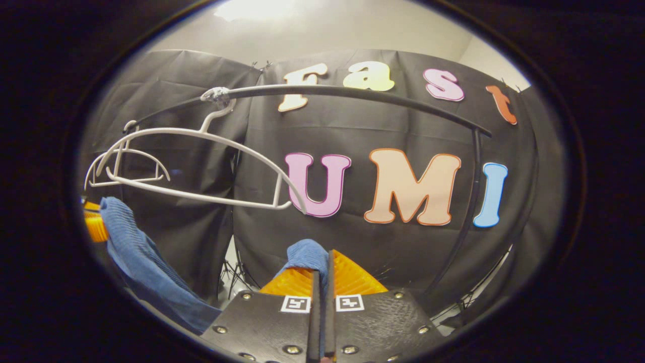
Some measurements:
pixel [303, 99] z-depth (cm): 67.2
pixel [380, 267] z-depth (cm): 55.3
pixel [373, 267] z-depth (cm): 56.3
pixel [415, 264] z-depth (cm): 50.1
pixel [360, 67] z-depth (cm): 56.8
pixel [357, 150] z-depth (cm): 57.9
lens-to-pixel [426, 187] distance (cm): 48.3
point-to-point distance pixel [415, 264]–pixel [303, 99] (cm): 98.2
